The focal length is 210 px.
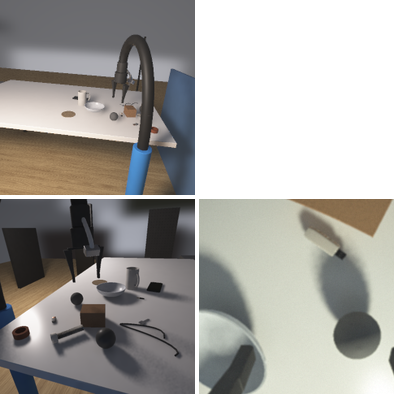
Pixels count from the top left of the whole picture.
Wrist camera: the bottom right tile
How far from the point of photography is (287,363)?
11.97 inches

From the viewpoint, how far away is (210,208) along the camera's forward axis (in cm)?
23.0

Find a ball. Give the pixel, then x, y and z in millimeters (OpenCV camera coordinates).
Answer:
[357, 335], at (63, 40, 209)

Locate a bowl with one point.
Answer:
(215,347)

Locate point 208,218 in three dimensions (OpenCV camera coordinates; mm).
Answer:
(-111, -96, 236)

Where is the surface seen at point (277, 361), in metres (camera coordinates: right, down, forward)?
(-0.030, 0.096, 0.305)

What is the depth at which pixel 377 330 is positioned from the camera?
21.5 centimetres

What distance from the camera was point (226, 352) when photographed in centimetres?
30.9

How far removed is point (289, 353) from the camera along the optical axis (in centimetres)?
29.6

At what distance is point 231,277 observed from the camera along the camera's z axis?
26.2 cm

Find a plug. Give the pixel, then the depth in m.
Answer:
(324, 242), 0.215 m

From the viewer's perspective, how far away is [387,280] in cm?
23.3

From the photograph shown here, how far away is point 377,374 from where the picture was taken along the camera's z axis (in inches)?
11.43
